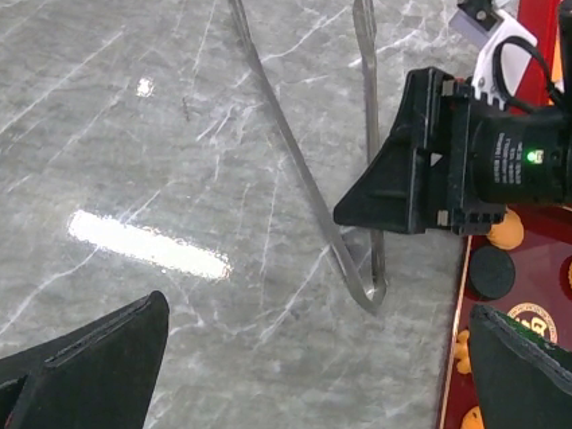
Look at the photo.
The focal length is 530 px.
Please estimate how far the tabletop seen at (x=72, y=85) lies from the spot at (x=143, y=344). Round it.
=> 33 centimeters
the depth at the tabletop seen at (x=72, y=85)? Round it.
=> 41 centimeters
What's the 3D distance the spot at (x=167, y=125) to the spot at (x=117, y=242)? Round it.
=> 10 centimeters
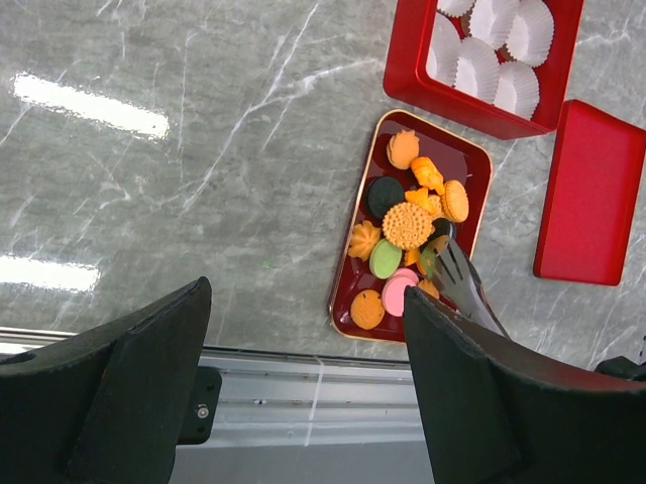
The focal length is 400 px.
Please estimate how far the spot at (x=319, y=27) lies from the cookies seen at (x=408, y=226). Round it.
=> 21 centimeters
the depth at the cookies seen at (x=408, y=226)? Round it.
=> 40 centimeters
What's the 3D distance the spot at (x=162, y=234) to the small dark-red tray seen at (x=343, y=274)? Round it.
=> 18 centimeters
